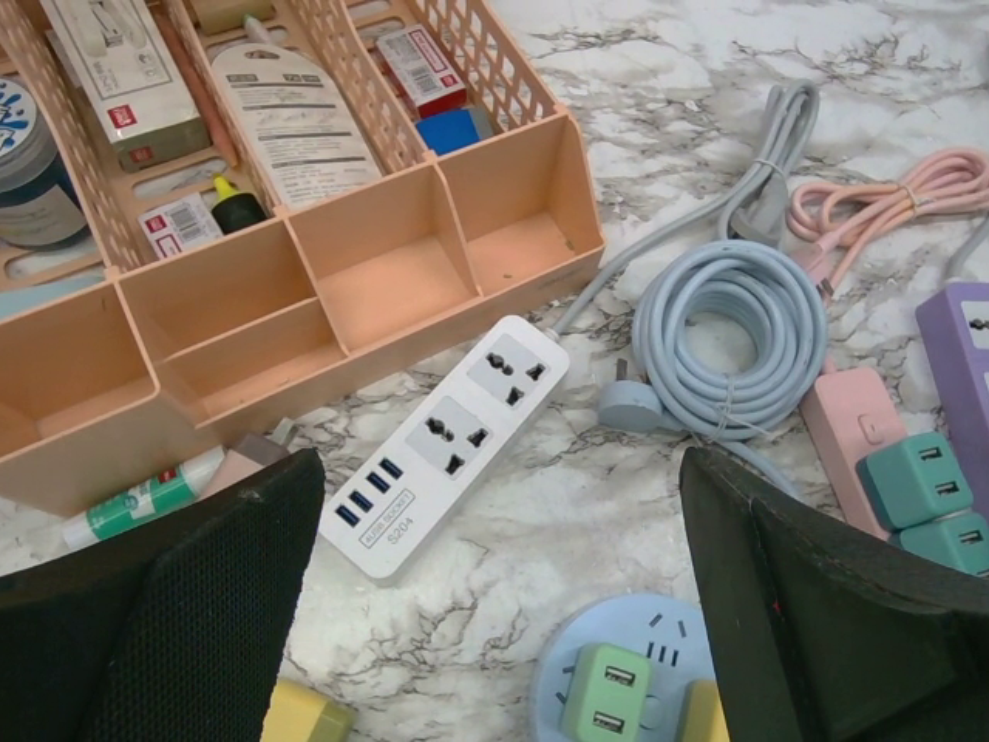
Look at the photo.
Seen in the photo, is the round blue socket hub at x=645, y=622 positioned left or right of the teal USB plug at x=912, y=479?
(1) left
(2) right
1
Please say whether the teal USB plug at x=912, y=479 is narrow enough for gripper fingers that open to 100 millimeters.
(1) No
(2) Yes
2
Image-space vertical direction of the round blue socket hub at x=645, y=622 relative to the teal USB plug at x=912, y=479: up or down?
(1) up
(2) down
2
